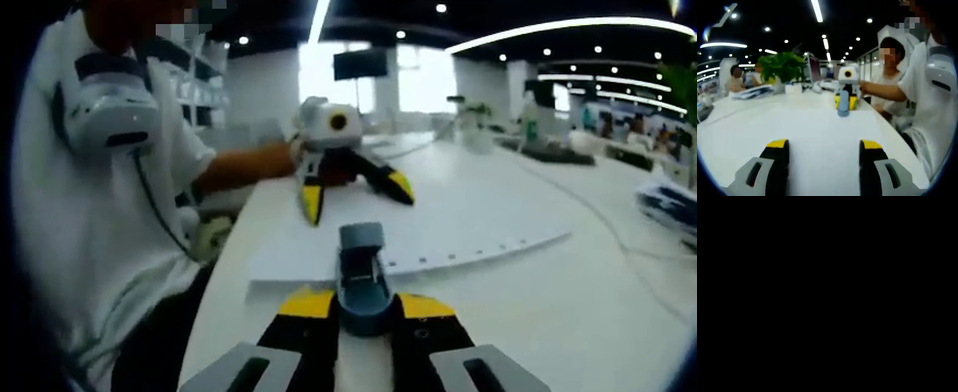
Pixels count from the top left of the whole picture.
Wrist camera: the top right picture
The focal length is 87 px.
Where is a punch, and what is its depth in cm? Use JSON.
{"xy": [843, 107], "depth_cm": 19.4}
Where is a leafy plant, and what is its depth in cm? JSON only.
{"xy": [782, 67], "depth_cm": 40.2}
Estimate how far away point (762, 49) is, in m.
3.329
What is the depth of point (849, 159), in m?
0.092
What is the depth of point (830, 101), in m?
0.329
